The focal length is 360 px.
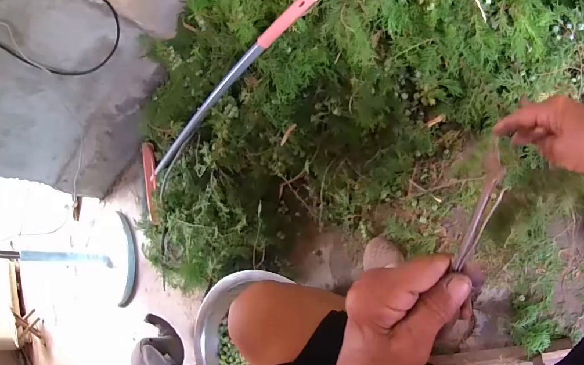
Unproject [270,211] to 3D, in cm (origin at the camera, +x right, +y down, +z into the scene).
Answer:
(-5.7, 7.3, 92.1)

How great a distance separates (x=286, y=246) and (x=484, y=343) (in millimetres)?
532

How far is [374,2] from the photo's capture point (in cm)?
55.0

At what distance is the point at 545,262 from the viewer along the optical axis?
564mm

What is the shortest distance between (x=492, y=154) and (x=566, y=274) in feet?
1.00

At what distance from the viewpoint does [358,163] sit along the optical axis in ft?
2.62

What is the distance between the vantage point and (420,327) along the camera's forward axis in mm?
186

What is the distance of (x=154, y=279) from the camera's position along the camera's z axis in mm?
1222

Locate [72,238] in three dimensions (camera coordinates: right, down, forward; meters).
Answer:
(-1.286, 0.296, 1.748)

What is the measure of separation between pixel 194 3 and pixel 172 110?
32.4cm

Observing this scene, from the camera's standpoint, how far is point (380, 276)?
0.658ft

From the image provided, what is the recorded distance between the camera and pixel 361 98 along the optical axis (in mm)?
673

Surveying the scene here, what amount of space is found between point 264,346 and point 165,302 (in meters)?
0.91

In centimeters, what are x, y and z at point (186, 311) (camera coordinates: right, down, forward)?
(-37.0, 41.5, 110.0)

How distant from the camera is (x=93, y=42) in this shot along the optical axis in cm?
88.6

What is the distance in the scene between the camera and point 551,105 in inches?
9.77
